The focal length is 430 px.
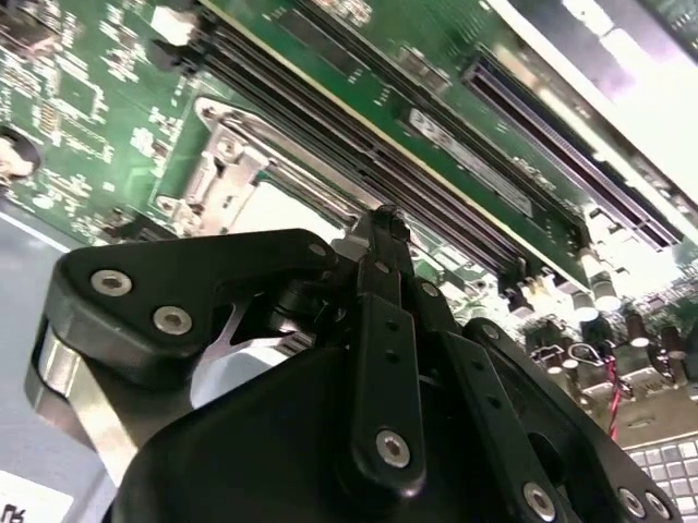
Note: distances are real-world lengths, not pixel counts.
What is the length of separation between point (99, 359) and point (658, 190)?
0.158m

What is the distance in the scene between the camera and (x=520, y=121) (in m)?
0.121

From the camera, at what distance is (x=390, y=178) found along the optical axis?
0.152 meters

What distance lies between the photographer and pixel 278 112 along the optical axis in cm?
14.3

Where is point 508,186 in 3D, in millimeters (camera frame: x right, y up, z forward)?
(49, 22, 131)

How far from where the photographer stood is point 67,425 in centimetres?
8.0

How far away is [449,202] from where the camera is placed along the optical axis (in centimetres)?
15.3

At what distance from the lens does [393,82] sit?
12.5 cm

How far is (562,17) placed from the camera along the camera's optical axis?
10.9 centimetres

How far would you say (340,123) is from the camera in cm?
14.0

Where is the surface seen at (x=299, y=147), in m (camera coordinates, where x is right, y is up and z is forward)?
(-0.017, 0.039, 0.154)

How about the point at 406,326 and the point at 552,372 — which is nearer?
the point at 406,326

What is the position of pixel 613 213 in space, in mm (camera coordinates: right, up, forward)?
(85, 14, 137)

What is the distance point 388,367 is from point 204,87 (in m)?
0.118

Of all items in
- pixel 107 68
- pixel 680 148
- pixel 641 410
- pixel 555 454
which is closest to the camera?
pixel 555 454

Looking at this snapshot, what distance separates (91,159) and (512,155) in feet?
0.550

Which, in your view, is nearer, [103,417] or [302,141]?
[103,417]

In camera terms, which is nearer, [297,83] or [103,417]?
[103,417]

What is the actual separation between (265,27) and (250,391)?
83 mm

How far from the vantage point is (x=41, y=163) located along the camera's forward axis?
0.189 meters

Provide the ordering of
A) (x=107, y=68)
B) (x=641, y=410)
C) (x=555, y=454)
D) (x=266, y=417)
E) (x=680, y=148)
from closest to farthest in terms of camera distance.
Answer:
(x=266, y=417)
(x=555, y=454)
(x=680, y=148)
(x=107, y=68)
(x=641, y=410)

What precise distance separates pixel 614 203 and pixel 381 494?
0.117 meters

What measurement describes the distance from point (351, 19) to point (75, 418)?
0.118 metres
